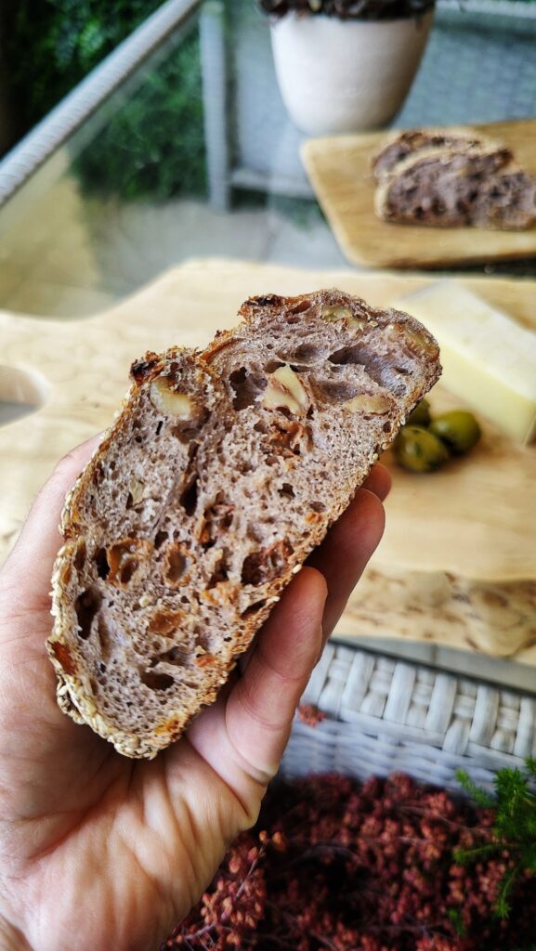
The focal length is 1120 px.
Query: Determine the physical width of the slice of bread located at x=219, y=501. Answer in centimetres. Format: JSON
Result: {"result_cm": 6}
Query: The length of the slice of bread located at x=219, y=501 is what, in centimetres? Format: JSON
Result: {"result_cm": 13}
